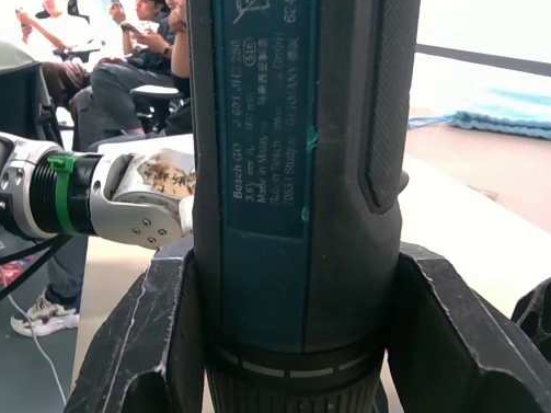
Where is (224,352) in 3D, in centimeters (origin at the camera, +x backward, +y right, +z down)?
(-8.0, -1.0, 2.7)

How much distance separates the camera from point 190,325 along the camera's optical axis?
0.07m

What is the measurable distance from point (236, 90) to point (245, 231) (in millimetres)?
22

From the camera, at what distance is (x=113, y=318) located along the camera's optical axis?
6.5cm

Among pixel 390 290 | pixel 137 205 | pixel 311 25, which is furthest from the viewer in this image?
pixel 137 205

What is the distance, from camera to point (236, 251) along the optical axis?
0.07 m

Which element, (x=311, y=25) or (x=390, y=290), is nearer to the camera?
(x=311, y=25)

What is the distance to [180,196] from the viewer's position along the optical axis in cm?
25.8

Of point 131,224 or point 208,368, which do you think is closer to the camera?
point 208,368

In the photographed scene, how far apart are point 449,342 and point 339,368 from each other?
22mm

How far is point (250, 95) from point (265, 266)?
1.05 inches

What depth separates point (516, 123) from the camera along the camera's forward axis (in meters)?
0.61

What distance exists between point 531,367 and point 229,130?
0.05 m

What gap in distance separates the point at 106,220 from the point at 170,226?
4.1 cm

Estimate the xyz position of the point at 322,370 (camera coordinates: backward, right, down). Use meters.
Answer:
(-0.076, 0.008, 0.029)

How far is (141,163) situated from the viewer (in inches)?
10.70

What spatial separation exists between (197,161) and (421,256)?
0.140 ft

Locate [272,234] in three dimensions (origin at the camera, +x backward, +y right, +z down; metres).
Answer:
(-0.066, 0.000, 0.004)

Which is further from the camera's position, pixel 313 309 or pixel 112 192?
pixel 112 192

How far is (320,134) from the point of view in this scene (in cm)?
6.1

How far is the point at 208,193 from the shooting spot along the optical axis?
6.8 centimetres

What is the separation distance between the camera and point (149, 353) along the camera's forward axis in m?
0.06

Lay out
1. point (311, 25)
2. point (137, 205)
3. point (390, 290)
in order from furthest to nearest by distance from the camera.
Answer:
1. point (137, 205)
2. point (390, 290)
3. point (311, 25)
